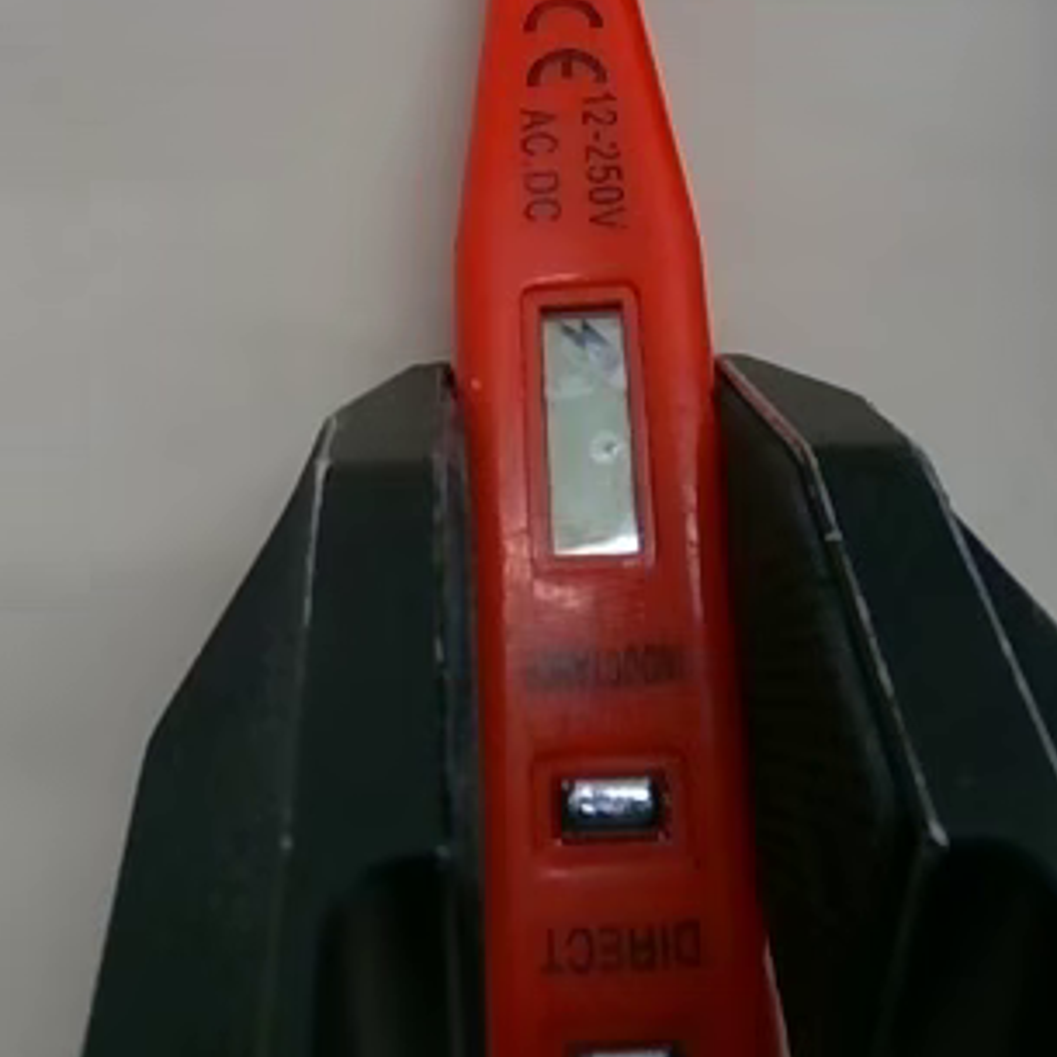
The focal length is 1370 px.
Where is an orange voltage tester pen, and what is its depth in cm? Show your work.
Position in the image: (580, 240)
Endpoints: (455, 413), (715, 403)
Size in the image = √((715 - 455)² + (413 - 403)²) = 260 px
True size ≈ 1.7 cm
Distance from the camera = focal length · true size / size in the image = 1370 · 1.7 / 260 = 9.0 cm
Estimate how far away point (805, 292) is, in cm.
10.7
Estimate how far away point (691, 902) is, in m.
0.077
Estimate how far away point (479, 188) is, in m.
0.096
